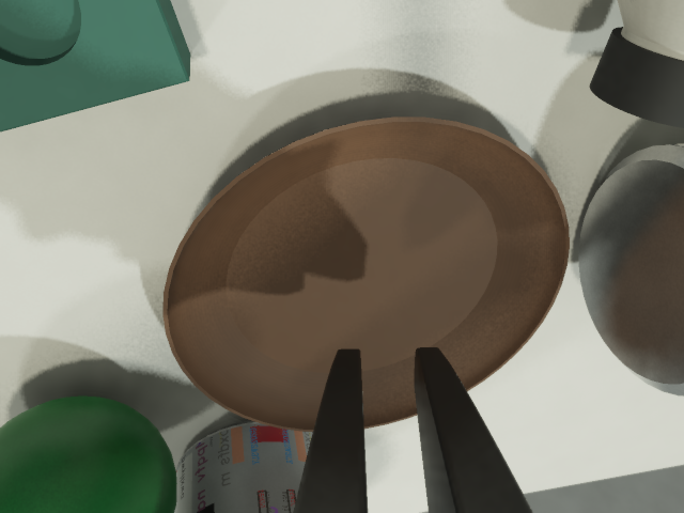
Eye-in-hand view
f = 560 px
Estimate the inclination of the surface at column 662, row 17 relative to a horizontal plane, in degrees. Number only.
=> 69
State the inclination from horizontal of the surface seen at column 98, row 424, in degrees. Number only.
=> 77
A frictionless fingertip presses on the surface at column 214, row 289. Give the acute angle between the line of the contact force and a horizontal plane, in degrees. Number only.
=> 62
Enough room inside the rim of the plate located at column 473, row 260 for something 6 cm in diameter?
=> Yep.
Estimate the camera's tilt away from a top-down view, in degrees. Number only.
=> 40
